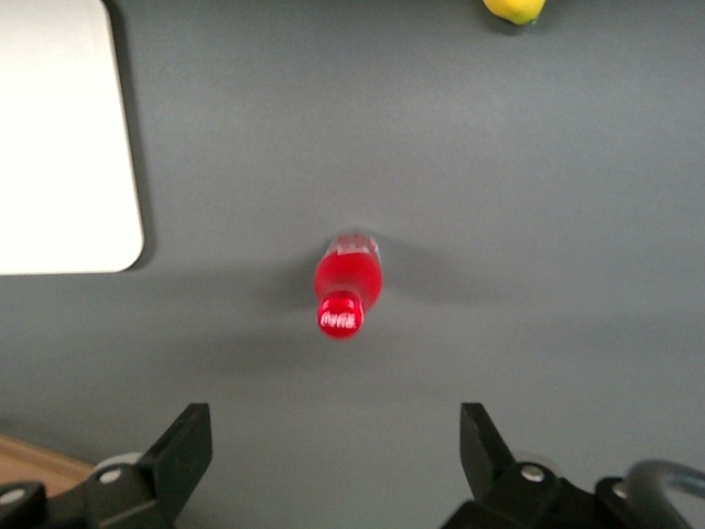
Question: Do you have the tray in sight?
Answer: Yes.

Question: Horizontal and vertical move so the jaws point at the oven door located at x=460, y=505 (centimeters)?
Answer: The camera can't see the oven door from here.

